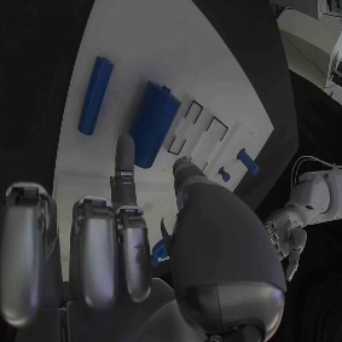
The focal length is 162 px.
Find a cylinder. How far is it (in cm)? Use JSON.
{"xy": [152, 122], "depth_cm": 13.2}
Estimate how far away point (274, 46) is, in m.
0.17
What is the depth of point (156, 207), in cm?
24.3
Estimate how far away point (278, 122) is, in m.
0.30
